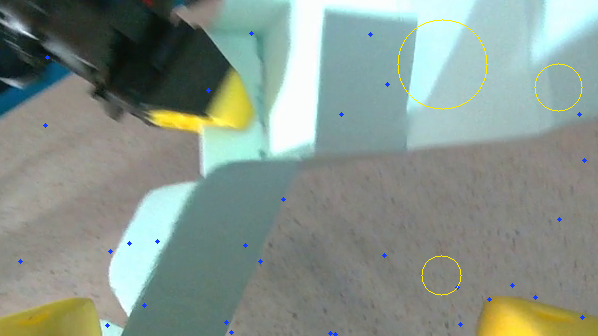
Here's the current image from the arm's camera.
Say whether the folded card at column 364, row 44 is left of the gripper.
No
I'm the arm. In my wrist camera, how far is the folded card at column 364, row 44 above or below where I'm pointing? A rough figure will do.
0.05 metres up
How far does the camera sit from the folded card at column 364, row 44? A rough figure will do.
0.13 metres
